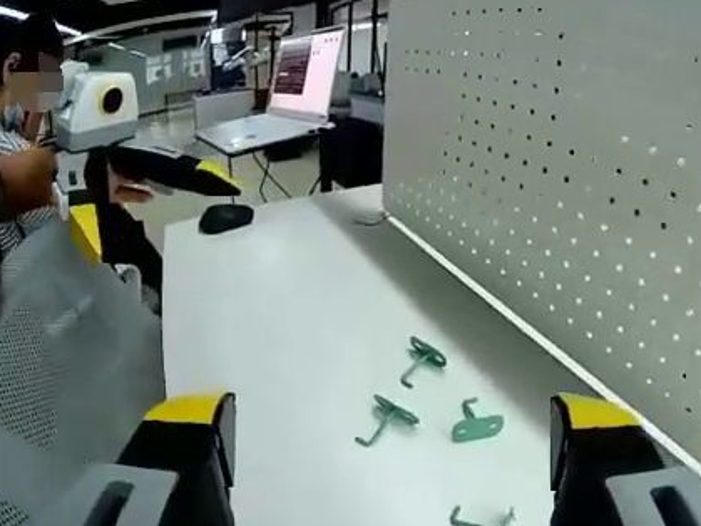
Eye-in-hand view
For this image, determine the depth of the green hook @ (420, 357).
Answer:
It's roughly 13.4 inches from the lens.
The point at (143, 362) nearer to the lens than the point at (290, 520)? (yes/no)
Answer:
No
So how far away from us is the point at (206, 488) in this picture?
Answer:
About 2.7 inches.
Using depth, how far is the point at (315, 469) from the green hook @ (420, 357)?
Answer:
Best guess: 6.1 inches.
